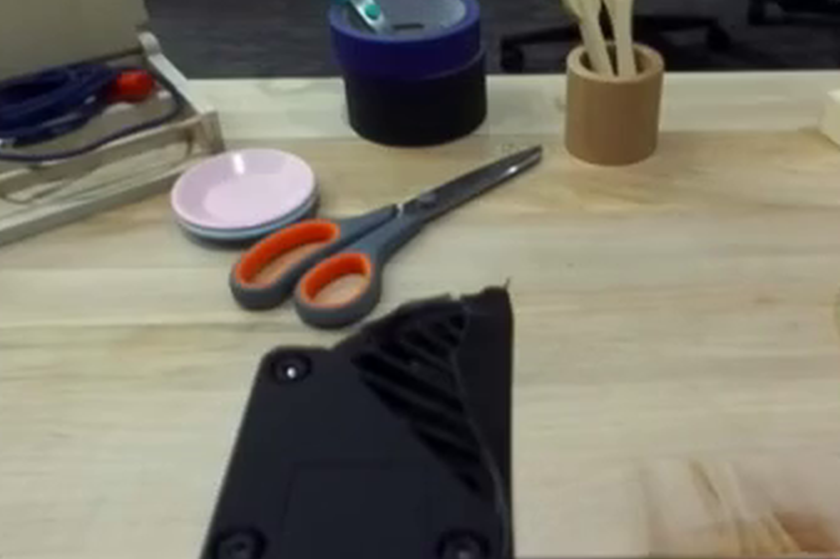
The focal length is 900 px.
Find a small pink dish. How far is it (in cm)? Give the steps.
Pixel: (247, 187)
Endpoints: (172, 188), (311, 188)
Size in the image = 311 - 172 = 139 px
Real size ≈ 7.9 cm
Depth = focal length · real size / size in the image = 900 · 7.9 / 139 = 51.2 cm
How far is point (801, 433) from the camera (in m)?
0.385
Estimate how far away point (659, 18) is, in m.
2.736
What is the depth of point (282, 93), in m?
0.644
